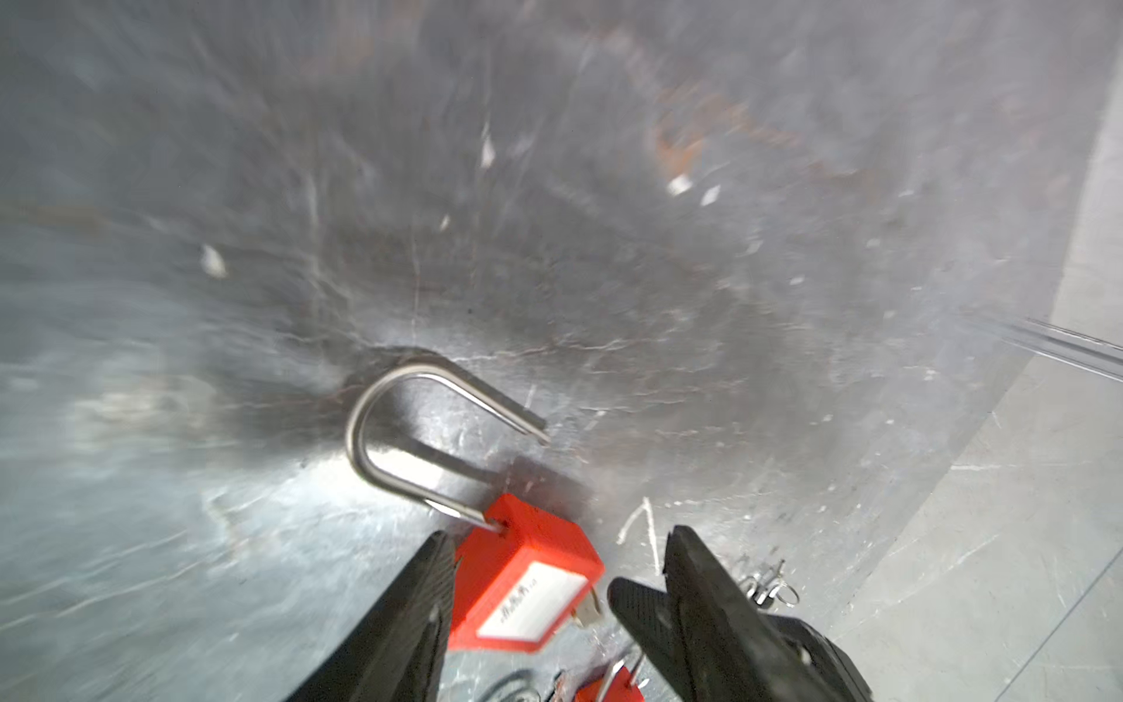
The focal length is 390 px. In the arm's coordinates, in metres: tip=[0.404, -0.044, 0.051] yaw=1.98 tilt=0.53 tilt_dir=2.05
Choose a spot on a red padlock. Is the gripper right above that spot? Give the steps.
Red padlock: pixel (525, 585)
Spot straight below the gripper: (497, 462)
Offset right in the picture: about -0.001 m
Offset up in the picture: about -0.030 m
Picture right, in the arm's axes = (cos(yaw), sin(yaw)) = (cos(1.98), sin(1.98)) = (-0.398, 0.917)
Picture up, in the arm's axes = (-sin(yaw), cos(yaw)) = (-0.917, -0.398)
Move = offset right * picture right + offset up * picture up = -0.001 * (-0.398, 0.917) + (-0.030) * (-0.917, -0.398) = (0.028, 0.011) m
Target = tip + move = (0.404, -0.044) + (0.028, 0.011) = (0.432, -0.033) m
Length of the move = sqrt(0.028^2 + 0.011^2) = 0.030 m
Lined up (within 0.02 m)? 0.030 >= 0.02, so no
